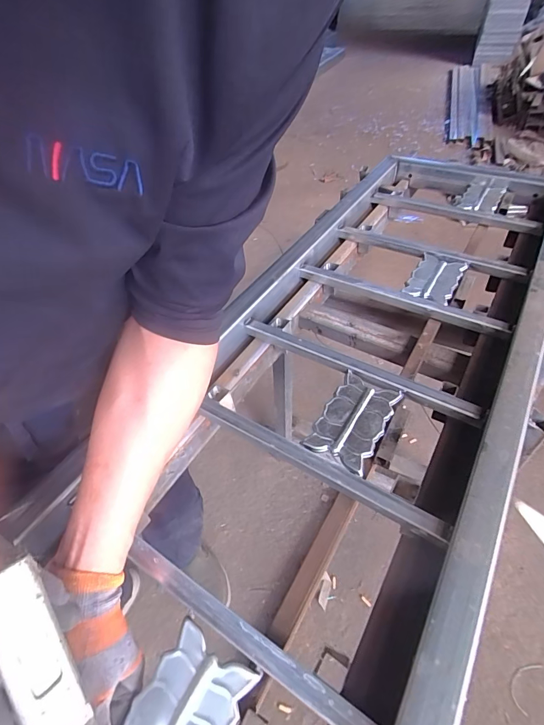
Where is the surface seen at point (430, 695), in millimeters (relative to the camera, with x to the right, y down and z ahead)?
(119, 251, 288)

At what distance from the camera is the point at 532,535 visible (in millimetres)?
1253

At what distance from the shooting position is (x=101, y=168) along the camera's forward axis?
0.193 m

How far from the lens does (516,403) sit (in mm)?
462

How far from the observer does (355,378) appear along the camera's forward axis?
20.96 inches

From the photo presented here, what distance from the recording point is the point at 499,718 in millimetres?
937

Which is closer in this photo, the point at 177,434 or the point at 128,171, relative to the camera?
the point at 128,171

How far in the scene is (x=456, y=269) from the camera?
2.314 ft

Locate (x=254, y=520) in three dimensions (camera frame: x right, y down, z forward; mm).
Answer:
(-57, 520, 1255)

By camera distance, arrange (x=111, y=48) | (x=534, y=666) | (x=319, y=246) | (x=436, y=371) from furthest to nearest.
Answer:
1. (x=534, y=666)
2. (x=319, y=246)
3. (x=436, y=371)
4. (x=111, y=48)

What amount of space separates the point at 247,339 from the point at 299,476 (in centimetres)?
85.2

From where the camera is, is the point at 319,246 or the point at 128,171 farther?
the point at 319,246

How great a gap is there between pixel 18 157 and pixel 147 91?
0.218 feet

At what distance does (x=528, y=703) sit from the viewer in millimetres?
961

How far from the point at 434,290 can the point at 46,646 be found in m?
0.665

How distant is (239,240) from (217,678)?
0.361 meters

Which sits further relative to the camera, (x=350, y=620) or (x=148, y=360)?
(x=350, y=620)

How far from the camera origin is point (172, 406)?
1.136ft

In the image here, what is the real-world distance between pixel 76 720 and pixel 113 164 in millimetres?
323

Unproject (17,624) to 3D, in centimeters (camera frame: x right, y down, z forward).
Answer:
(-14.6, 15.0, 21.8)

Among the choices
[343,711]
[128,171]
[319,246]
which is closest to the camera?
[128,171]

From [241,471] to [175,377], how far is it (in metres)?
1.101

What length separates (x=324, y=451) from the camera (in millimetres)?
458
